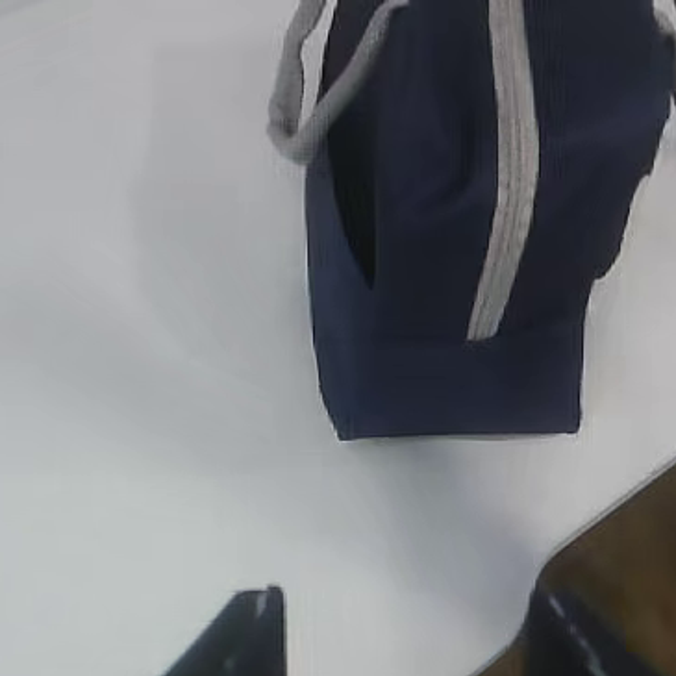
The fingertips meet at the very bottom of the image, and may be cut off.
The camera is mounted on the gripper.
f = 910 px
With respect to the fingers, the lunch bag at (445,243) is located on the right.
The approach-axis offset between the TCP and the lunch bag at (445,243) is 26.4 centimeters.
